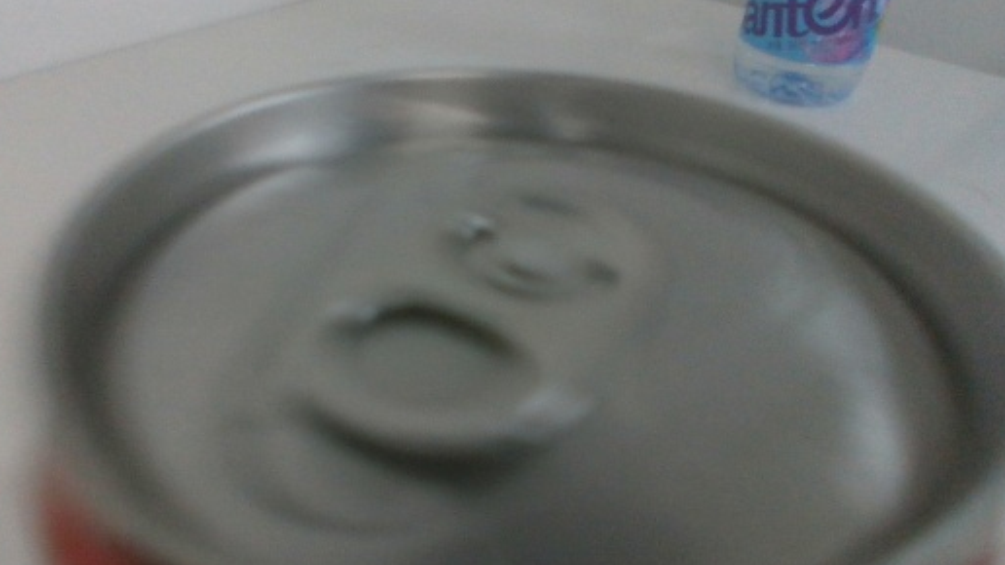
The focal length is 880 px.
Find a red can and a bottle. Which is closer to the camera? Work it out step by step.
Red can: at (596, 299), depth ~ 26.0 cm
Bottle: at (817, 4), depth ~ 40.2 cm
Compare the depths: 26.0 < 40.2
Answer: red can
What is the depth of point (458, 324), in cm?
24.9
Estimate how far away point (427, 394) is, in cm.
22.8
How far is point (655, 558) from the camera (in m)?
0.196
